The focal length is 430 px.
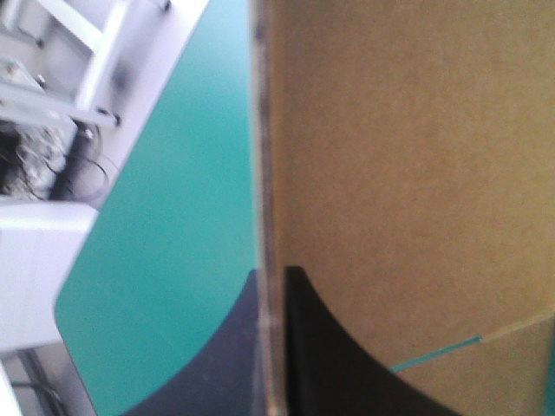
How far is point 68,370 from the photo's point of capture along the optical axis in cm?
184.5

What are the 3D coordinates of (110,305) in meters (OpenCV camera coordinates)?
(-0.218, 0.159, 0.576)

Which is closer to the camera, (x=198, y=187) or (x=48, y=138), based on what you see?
(x=198, y=187)

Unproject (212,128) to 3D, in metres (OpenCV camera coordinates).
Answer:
(-0.073, -0.068, 0.504)

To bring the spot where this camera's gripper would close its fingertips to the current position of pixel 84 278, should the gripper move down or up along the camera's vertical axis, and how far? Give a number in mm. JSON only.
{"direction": "down", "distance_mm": 100}

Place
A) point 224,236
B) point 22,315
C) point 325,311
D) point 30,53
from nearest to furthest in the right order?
point 325,311 → point 224,236 → point 22,315 → point 30,53

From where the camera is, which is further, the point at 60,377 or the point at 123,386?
the point at 60,377

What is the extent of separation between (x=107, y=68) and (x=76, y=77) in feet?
0.760

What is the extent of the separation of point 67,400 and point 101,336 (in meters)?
1.582

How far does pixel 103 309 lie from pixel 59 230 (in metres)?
1.091

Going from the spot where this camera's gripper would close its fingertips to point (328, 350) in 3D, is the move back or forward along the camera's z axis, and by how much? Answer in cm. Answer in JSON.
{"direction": "back", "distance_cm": 4.4}

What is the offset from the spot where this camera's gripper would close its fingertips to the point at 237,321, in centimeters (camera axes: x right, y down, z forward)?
(-0.9, -0.4, -3.3)

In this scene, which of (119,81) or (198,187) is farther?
(119,81)

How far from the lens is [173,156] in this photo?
1.763 ft

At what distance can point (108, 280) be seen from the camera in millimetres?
585

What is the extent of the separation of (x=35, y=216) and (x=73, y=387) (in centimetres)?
76.1

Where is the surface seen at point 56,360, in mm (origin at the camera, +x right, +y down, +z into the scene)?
(-950, 765, 1898)

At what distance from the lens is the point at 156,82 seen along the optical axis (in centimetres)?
185.2

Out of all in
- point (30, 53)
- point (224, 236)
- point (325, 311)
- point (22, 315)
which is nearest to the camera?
point (325, 311)

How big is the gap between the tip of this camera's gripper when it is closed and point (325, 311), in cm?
3.1

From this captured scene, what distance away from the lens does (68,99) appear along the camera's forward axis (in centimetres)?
194.7

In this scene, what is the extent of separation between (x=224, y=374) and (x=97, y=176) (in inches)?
82.37

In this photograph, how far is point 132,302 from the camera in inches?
21.70

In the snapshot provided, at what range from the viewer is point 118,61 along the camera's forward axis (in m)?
2.017

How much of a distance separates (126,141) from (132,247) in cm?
147.7

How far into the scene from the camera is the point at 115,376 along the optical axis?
55.4cm

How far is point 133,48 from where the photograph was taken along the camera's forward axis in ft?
6.439
